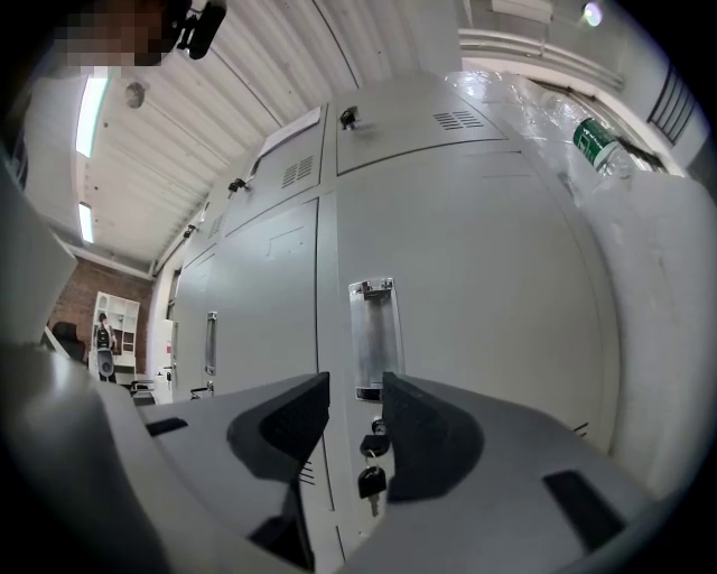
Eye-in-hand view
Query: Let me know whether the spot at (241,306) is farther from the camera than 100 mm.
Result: yes
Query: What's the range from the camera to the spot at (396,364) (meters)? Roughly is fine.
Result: 0.13 m
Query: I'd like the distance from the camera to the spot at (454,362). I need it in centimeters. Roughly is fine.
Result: 12 cm
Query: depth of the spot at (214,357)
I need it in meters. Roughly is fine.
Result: 0.22 m
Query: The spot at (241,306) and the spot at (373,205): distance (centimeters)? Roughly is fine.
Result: 23 cm
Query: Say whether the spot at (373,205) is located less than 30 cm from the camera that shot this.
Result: yes
